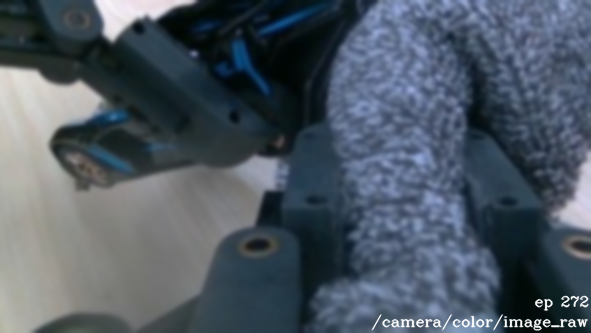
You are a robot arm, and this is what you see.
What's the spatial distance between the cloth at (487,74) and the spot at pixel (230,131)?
5.5 centimeters

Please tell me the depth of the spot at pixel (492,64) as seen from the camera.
8.6 centimeters

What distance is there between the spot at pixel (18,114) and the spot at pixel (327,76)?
25.5 centimeters

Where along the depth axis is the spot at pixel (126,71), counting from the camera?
11.2 centimeters

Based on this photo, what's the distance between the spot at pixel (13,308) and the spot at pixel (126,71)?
16.7 centimeters

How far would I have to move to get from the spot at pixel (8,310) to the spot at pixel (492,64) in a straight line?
22.7 centimeters

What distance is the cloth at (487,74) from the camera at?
8.7 centimeters

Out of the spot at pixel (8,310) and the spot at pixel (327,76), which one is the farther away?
the spot at pixel (8,310)

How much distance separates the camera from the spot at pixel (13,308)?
23.3 centimeters

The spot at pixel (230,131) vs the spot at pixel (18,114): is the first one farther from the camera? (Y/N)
N

